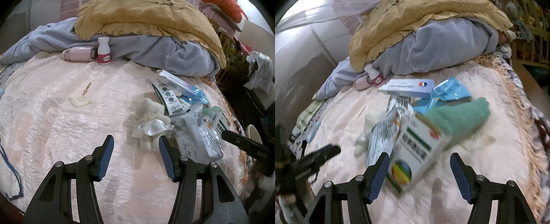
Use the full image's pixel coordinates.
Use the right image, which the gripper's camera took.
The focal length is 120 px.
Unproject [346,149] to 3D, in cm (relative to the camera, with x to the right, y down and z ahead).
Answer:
(-21.0, 11.3, 30.7)

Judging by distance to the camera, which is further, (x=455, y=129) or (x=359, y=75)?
(x=359, y=75)

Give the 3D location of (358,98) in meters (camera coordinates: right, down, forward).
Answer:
(-0.245, -0.068, 0.487)

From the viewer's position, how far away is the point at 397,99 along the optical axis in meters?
0.258

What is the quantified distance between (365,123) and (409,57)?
0.205 metres

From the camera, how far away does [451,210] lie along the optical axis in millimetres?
95

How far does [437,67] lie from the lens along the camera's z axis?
0.297m

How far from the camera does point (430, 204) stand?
0.115 m

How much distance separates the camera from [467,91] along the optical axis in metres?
0.209

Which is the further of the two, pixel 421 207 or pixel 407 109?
pixel 407 109

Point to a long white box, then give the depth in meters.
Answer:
(408,87), 0.249 meters

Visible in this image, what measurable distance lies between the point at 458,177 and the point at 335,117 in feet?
2.108

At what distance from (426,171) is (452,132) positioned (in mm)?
71

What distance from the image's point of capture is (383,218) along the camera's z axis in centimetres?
11.8

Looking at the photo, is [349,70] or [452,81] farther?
[349,70]

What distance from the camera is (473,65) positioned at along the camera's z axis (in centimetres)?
25.9

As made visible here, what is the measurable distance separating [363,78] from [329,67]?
5.733 ft

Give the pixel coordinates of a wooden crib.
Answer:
(532, 29)

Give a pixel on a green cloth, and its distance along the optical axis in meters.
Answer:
(461, 117), 0.153 meters

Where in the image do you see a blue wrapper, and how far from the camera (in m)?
[450, 91], 0.220 m
